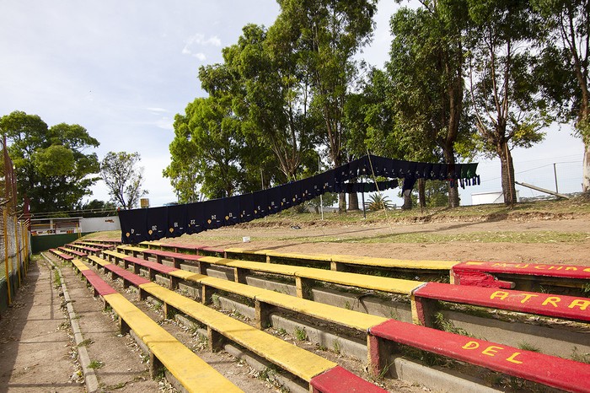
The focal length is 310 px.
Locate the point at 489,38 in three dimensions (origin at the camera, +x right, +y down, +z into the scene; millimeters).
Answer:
(7684, -6251, 12414)

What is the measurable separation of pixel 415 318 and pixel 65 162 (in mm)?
40004

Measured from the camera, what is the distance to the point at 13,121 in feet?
108

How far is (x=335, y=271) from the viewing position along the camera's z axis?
168 inches

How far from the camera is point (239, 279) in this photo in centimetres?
532

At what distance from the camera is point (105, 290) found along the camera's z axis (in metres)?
6.26

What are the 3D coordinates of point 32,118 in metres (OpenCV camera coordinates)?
(-28.44, -8.45, 34.00)

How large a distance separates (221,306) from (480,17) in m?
12.9

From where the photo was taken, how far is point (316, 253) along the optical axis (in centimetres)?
583

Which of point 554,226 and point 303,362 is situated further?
point 554,226

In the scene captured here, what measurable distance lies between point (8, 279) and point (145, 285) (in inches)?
142

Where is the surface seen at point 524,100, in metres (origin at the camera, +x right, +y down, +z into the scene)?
(10.08, -4.20, 13.77)

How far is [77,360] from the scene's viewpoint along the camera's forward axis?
386cm

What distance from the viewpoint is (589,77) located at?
12016 millimetres

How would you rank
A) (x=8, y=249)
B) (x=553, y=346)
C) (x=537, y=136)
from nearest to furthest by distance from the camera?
(x=553, y=346), (x=8, y=249), (x=537, y=136)

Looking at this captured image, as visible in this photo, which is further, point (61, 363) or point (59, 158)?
point (59, 158)

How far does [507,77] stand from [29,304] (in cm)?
1712

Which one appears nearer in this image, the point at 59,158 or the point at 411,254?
the point at 411,254

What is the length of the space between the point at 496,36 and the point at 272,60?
11141mm

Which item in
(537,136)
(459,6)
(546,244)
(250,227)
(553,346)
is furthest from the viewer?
(250,227)

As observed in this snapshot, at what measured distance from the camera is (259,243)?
345 inches

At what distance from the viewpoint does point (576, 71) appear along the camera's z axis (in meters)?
11.7

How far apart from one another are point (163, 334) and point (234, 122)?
21.2 metres
